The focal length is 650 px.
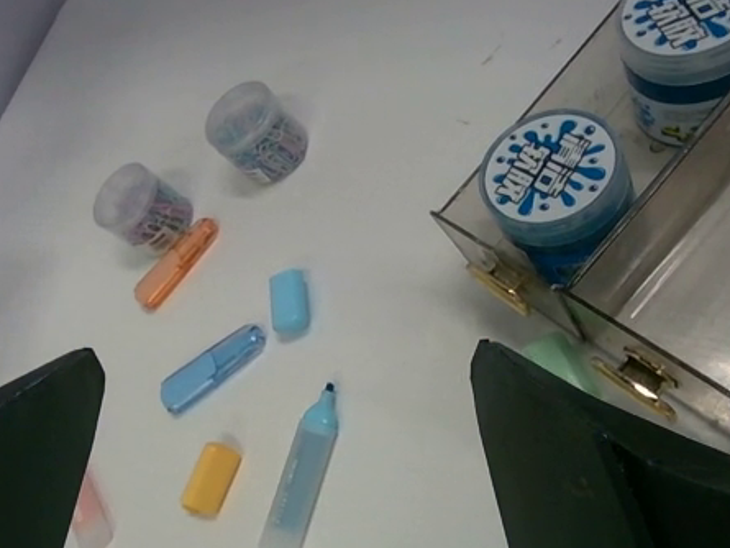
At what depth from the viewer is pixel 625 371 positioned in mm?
274

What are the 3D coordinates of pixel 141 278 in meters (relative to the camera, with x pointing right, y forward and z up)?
(-0.182, 0.516, -0.003)

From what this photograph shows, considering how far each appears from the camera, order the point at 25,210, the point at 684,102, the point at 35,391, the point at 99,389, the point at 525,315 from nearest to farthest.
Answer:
1. the point at 35,391
2. the point at 99,389
3. the point at 684,102
4. the point at 525,315
5. the point at 25,210

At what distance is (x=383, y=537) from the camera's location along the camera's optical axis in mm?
335

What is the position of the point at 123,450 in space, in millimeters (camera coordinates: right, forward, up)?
(-170, 442, -124)

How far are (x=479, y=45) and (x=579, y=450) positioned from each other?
1.339ft

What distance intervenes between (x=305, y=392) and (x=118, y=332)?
193 millimetres

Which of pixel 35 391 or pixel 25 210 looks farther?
pixel 25 210

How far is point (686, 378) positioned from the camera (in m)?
0.258

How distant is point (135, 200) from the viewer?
1.583ft

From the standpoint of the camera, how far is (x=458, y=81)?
0.450 meters

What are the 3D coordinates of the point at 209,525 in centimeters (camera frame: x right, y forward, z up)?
(-9.4, 38.4, -15.3)

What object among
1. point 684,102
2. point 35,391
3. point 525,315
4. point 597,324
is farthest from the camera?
point 525,315

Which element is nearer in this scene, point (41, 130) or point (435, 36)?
point (435, 36)

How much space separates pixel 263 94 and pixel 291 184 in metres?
0.068

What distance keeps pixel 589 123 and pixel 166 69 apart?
1.561ft

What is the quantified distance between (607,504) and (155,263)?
47.8 cm

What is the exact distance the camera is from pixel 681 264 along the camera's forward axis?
329 millimetres

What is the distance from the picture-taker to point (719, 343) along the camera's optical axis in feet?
1.002

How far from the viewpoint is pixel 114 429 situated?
456 millimetres

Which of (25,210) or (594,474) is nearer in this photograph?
(594,474)

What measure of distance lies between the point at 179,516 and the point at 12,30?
711 millimetres

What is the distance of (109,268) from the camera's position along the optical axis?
0.542 m
